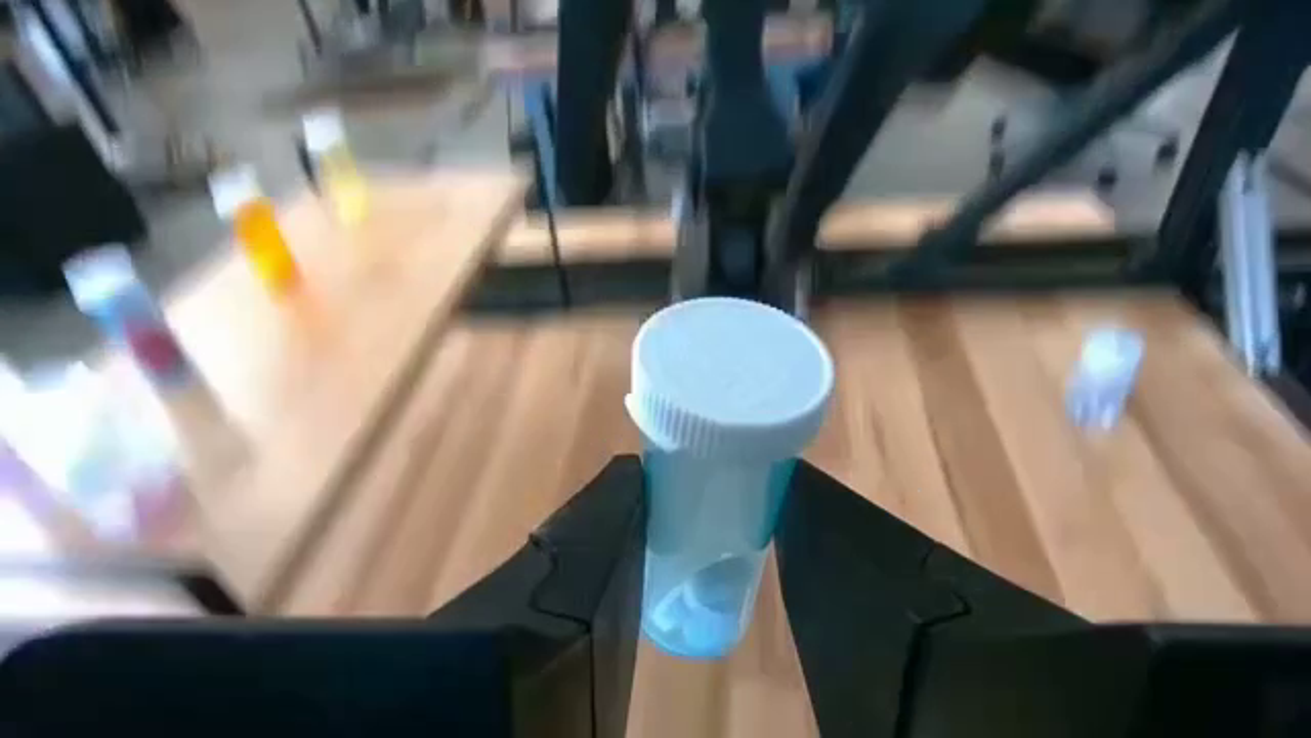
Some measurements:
Where would the yellow bottle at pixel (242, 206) be in the camera's coordinate system (x right, y down, z forward)? Give x, y, z in millimetres.
-243, -98, 383
